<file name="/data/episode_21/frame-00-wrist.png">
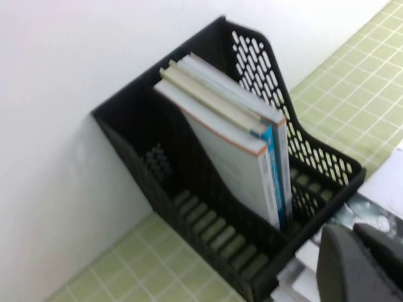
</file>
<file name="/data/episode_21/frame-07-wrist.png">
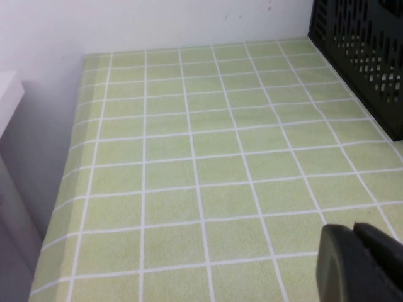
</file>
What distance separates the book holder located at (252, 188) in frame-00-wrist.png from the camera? 50.5 centimeters.
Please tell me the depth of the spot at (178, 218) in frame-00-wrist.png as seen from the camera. Around 56.9 centimeters.
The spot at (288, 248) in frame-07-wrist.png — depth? About 28.5 centimeters.
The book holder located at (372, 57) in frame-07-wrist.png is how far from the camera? Approximately 41.1 centimeters.
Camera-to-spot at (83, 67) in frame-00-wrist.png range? Estimated at 47.7 centimeters.
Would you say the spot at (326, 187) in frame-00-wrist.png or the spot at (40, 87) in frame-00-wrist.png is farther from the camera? That's the spot at (326, 187) in frame-00-wrist.png.
